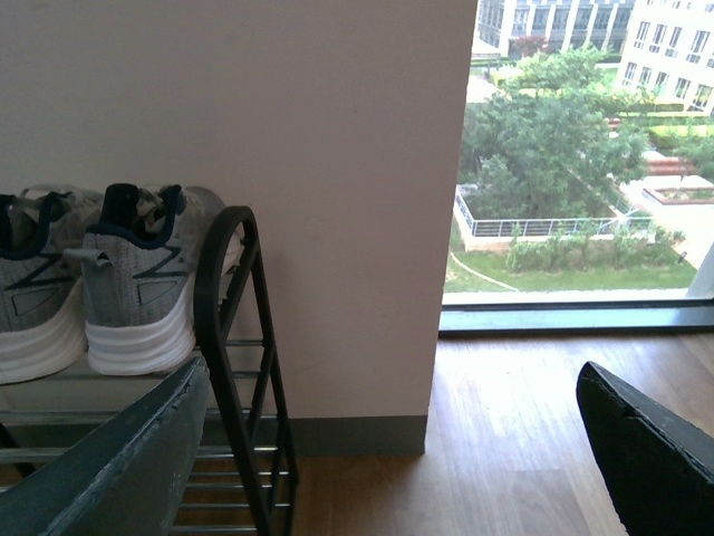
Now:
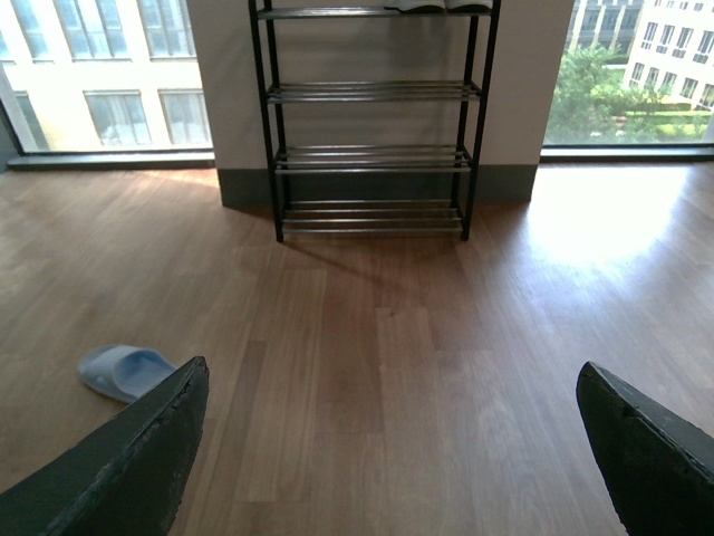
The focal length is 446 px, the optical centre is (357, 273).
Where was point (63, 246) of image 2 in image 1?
hidden
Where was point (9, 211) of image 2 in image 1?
hidden
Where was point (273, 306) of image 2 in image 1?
hidden
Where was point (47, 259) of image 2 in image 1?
hidden
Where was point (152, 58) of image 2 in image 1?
hidden
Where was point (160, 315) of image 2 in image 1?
hidden
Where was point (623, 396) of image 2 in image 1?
on the gripper
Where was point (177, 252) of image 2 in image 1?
hidden
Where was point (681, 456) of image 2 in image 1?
on the gripper
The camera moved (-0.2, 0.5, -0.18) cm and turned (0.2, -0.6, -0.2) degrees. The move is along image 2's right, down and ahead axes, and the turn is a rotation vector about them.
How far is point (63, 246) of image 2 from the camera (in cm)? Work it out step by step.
In image 1: hidden, so can't triangulate
Depth ≈ 114.9 cm
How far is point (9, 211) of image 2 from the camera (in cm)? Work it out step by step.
In image 1: hidden, so can't triangulate
Depth ≈ 131.9 cm
